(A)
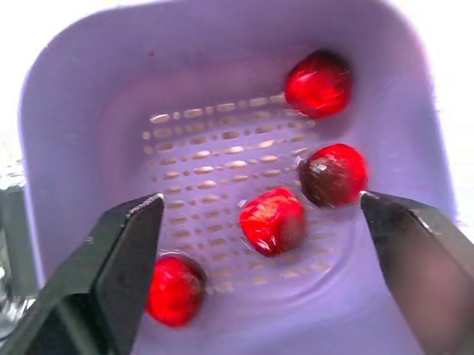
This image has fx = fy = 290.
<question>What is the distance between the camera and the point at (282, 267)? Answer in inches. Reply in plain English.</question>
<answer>The depth of the point at (282, 267) is 6.2 inches.</answer>
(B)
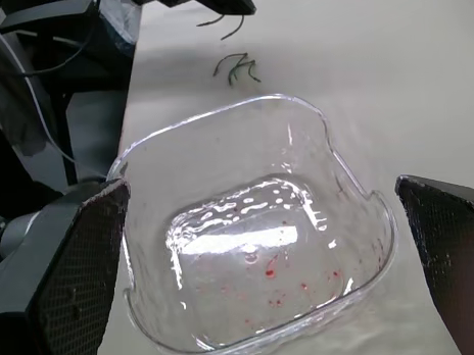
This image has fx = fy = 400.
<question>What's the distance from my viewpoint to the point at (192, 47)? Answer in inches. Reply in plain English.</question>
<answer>The point at (192, 47) is at a depth of 17.8 inches.</answer>
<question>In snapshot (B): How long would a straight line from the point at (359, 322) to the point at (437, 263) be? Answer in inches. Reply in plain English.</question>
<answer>Measured point to point, the point at (359, 322) and the point at (437, 263) are 7.3 inches apart.</answer>
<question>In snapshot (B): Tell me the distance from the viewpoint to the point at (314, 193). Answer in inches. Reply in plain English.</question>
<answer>From the lens, the point at (314, 193) is about 12.3 inches away.</answer>
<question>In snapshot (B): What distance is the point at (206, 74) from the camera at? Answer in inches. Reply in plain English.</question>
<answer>The distance between the lens and the point at (206, 74) is 16.6 inches.</answer>
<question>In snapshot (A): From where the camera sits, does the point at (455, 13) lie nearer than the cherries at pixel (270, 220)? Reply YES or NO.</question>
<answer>NO.</answer>
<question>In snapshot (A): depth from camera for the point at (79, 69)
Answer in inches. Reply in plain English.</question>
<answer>The depth of the point at (79, 69) is 4.1 inches.</answer>
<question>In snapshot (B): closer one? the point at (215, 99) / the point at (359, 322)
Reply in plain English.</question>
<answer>Between the point at (359, 322) and the point at (215, 99), the nearer to the camera turns out to be the point at (359, 322).</answer>
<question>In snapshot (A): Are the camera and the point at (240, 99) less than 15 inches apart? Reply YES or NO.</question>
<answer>YES.</answer>
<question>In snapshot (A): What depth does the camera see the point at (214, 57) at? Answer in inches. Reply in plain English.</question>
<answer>The distance between the lens and the point at (214, 57) is 5.2 inches.</answer>
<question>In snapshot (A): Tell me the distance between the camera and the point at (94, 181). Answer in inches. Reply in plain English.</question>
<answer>The z-distance from the camera to the point at (94, 181) is 5.2 inches.</answer>
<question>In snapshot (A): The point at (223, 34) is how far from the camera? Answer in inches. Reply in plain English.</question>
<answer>The distance between the lens and the point at (223, 34) is 4.5 inches.</answer>
